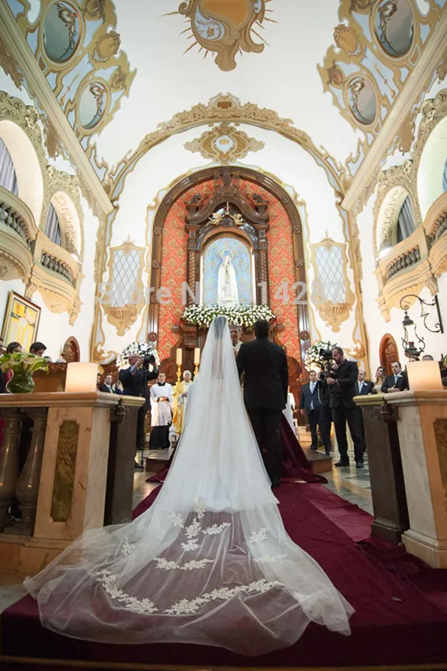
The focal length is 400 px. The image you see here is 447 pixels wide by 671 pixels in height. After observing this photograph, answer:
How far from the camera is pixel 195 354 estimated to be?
1090 centimetres

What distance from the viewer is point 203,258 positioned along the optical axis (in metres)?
12.8

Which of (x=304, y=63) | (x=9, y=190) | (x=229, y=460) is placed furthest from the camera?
(x=304, y=63)

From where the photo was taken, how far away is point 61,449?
87.3 inches

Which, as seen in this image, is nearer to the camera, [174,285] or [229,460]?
[229,460]

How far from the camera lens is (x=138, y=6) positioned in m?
7.97

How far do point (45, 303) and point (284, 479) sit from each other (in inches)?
252

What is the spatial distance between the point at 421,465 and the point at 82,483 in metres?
1.80

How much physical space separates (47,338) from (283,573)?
794 centimetres

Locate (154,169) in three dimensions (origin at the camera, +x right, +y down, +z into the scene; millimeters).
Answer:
(-2109, -5124, 11886)

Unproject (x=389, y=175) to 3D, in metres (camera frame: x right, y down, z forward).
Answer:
(3.77, -3.65, 8.79)

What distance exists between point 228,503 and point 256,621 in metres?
1.49

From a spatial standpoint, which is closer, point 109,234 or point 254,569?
point 254,569

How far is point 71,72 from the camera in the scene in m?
8.08

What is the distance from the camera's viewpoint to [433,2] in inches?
260

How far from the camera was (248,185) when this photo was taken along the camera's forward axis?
41.7 ft

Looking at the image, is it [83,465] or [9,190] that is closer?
[83,465]

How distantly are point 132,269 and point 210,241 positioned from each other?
9.36 ft

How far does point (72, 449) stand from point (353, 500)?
2498 mm

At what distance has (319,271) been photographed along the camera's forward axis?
11607 millimetres

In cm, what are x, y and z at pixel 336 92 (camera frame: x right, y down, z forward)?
(283, -611, 956)

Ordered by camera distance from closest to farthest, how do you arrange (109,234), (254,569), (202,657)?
(202,657)
(254,569)
(109,234)

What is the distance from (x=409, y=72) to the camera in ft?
25.1
